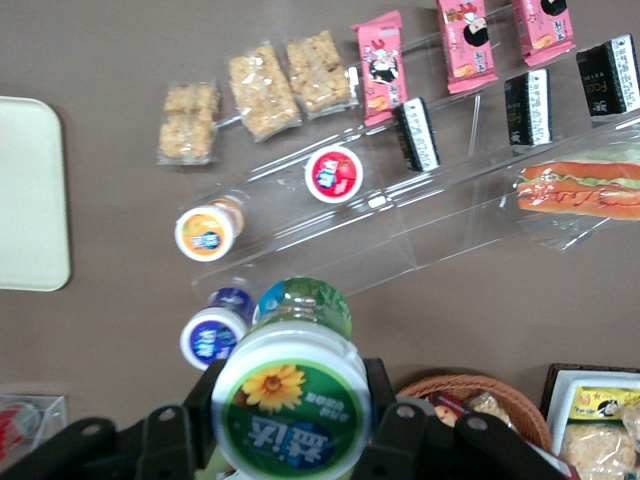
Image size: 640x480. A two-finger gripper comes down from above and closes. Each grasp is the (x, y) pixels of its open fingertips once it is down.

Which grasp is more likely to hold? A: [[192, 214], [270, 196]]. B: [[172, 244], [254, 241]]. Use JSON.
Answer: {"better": "B", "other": "finger_hits_object"}

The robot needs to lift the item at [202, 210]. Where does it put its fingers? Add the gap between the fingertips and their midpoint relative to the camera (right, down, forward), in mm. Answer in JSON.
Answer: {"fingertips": [[190, 199], [233, 258]], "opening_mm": 76, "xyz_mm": [-118, -12, 408]}

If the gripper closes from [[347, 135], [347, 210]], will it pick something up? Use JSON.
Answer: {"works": true}

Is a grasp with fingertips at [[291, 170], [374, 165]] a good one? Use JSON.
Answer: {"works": true}

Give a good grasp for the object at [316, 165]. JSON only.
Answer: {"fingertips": [[310, 202], [357, 145]]}

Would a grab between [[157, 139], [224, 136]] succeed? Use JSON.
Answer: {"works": true}

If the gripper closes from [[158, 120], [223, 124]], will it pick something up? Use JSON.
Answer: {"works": true}

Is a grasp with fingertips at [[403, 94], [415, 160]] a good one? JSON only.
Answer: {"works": false, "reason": "finger_hits_object"}

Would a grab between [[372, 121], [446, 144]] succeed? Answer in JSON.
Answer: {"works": true}

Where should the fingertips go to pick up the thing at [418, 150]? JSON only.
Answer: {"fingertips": [[389, 144], [434, 130]]}

